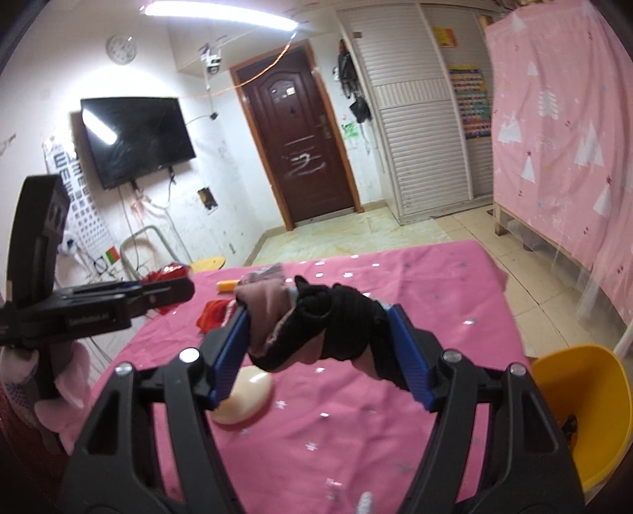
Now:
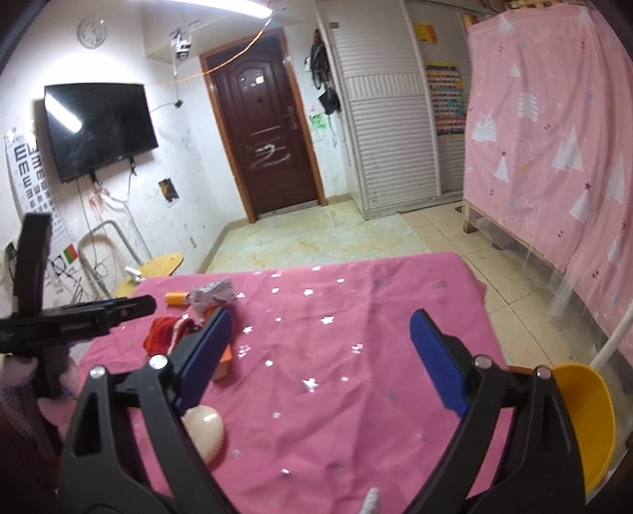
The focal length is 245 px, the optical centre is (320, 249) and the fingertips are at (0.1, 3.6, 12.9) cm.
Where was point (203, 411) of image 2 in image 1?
[249, 373]
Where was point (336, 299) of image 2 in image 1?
[372, 279]
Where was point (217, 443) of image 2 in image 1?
[263, 397]
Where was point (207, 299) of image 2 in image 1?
[260, 280]
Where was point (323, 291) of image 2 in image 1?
[361, 273]
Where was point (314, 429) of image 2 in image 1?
[352, 379]
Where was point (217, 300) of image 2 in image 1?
[269, 280]
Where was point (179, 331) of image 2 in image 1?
[232, 310]
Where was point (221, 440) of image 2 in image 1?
[267, 394]
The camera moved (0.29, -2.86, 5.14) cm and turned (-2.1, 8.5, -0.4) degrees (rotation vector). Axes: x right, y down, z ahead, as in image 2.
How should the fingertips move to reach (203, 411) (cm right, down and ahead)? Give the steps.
Match in image 1: (249, 373)
Lens distortion: too large to triangulate
Depth ≈ 16.1 cm
Right of the camera ≈ -10.3 cm
Down from the camera ≈ 14.2 cm
From the fingertips = (right, down, depth) - fingertips = (-10.3, 14.2, 16.1) - (0.1, 3.6, 12.9) = (-10.4, 10.6, 3.2) cm
Between the fingers? no
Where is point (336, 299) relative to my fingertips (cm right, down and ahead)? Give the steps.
Match in image 1: (372, 279)
Lens distortion: small
Without the rotation = (372, 279) rotated by (2.1, -8.5, 0.4) degrees = (335, 270)
Parallax in y = 270 - 299 = -29 px
Pixels from centre = 270 - 249 = 21 px
Depth = (focal length * move down - pixels from centre * move ahead) / parallax = (245 * (-2.86) - 21 * 5.14) / (-29) = (-700.7 - 107.94) / (-29) = -808.64 / (-29) = 27.9 cm
Right of the camera = (x - centre x) * depth / focal length = (336 - 320) * 27.9 / 245 = 1.8 cm
Down from the camera = (y - centre y) * depth / focal length = (299 - 249) * 27.9 / 245 = 5.7 cm
From the fingertips = (right, down, depth) - fingertips = (1.8, 5.7, 27.9) - (0.1, 3.6, 12.9) = (1.7, 2.1, 15.0) cm
Between the fingers? no
